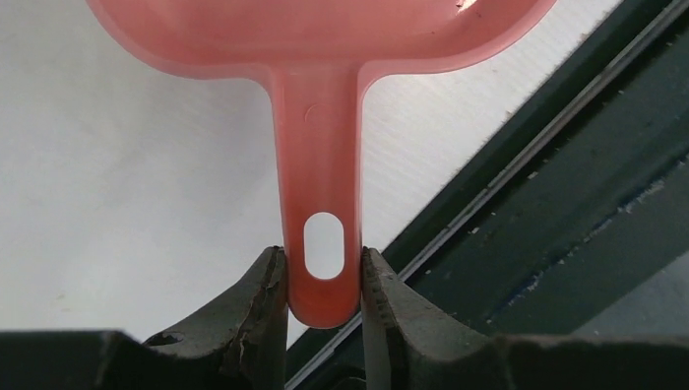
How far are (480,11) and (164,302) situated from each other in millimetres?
240

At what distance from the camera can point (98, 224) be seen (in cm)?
23.0

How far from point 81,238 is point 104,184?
0.137ft

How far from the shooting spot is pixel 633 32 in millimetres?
205

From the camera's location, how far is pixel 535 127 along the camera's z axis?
0.749ft

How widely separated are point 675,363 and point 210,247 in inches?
9.26

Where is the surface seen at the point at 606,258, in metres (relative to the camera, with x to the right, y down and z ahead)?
(0.166, 0.040, 0.272)

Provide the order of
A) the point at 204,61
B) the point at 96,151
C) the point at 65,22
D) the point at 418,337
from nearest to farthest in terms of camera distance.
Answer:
the point at 418,337 < the point at 204,61 < the point at 65,22 < the point at 96,151

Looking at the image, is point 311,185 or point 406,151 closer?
point 311,185

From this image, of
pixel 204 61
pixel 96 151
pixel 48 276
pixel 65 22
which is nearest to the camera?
pixel 204 61

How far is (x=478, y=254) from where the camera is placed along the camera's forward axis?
267 mm

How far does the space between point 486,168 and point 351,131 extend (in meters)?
0.14

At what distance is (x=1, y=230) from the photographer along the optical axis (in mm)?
228

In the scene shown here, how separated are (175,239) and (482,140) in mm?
176

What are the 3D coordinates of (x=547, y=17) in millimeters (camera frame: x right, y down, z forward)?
(90, -78, 192)

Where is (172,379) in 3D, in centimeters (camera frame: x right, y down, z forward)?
(-1.8, 1.9, 4.3)

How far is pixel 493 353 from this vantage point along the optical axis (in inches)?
1.36

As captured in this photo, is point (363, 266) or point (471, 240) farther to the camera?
point (471, 240)

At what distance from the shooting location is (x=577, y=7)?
190mm

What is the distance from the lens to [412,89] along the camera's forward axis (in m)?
0.20

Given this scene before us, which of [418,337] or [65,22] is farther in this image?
[65,22]

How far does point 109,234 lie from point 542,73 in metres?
0.24

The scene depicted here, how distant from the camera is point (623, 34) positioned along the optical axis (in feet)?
0.67
